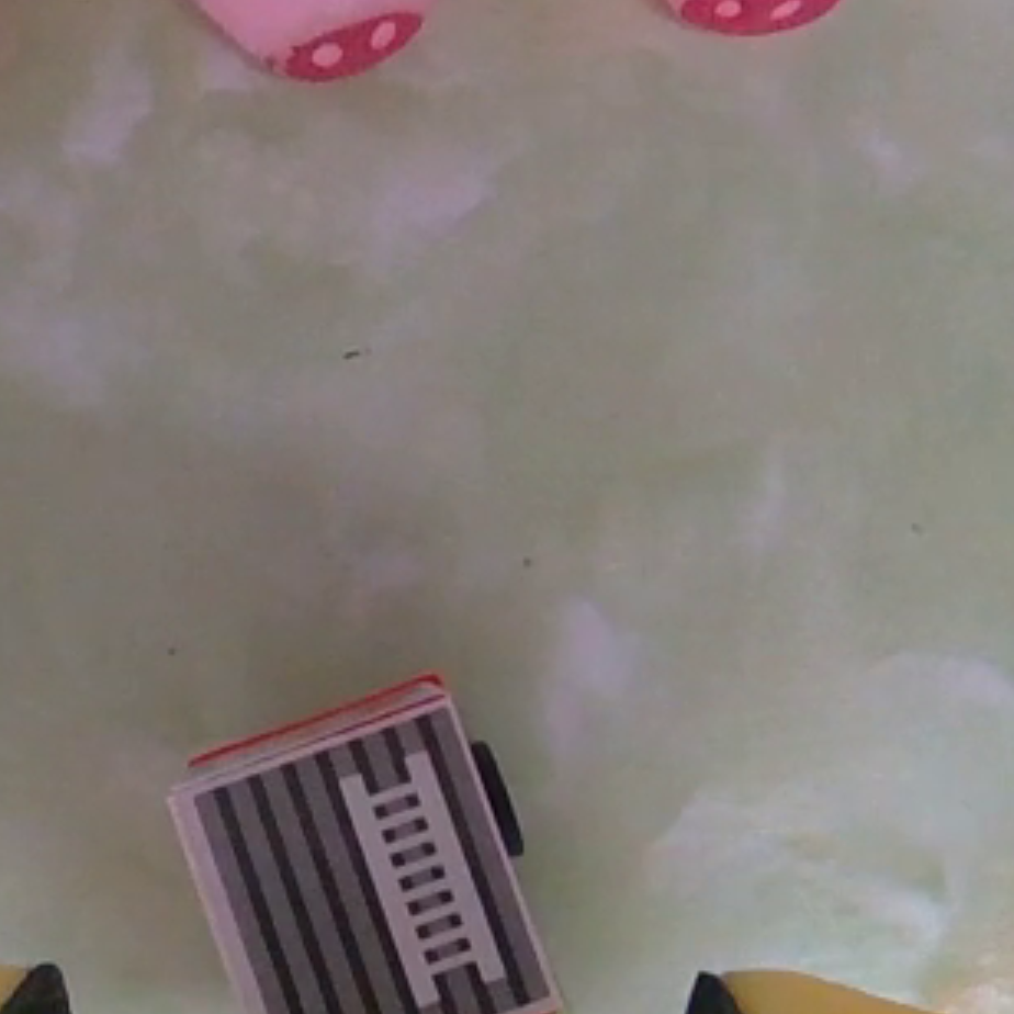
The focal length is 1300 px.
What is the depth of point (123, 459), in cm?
14.8
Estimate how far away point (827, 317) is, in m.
0.15
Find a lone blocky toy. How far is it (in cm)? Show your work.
Location: (376, 930)
Opposite edges: (241, 995), (520, 896)
Size in pixels = √((520 − 241)² + (995 − 896)²) = 296 px
True size ≈ 2.5 cm
Distance from the camera = focal length × true size / size in pixels = 1300 × 2.5 / 296 = 11.0 cm
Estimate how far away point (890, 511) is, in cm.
14.8
